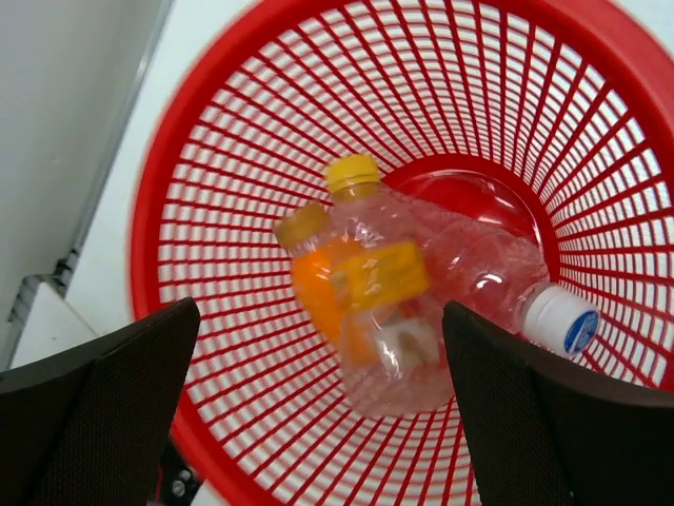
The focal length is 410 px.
> Find the distance between the spot at (322, 369) and the spot at (521, 319). Give it in cm.
13.0 cm
> Let me know the depth of the spot at (322, 369). Give it in cm.
27.9 cm
> How far do you reckon the spot at (309, 39) is from the spot at (382, 154), in cm?
13.2 cm
> How far off is the spot at (382, 154) from whoever took this picture, in cm?
31.9 cm
> How far into the scene is the spot at (521, 319), counting from the camera, in cm?
22.3 cm
> Find the real distance, not the image one, between the spot at (110, 407) and the spot at (37, 147). Give it in cm.
60.9 cm
> What's the distance to the spot at (110, 407) from the camera position, in cm?
9.2 cm
